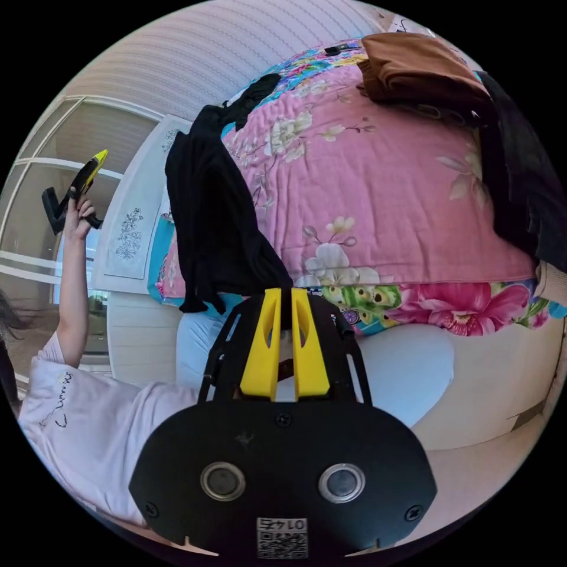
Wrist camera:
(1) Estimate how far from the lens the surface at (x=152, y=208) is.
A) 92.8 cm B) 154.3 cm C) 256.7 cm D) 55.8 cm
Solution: A
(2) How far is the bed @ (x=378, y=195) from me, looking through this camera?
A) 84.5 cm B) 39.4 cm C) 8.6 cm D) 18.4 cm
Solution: D
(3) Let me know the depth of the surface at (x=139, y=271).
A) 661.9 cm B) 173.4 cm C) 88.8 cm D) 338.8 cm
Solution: C
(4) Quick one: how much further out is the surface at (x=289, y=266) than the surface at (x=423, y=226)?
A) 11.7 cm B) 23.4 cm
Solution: A
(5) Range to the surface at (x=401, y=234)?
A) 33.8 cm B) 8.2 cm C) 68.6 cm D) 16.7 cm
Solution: D
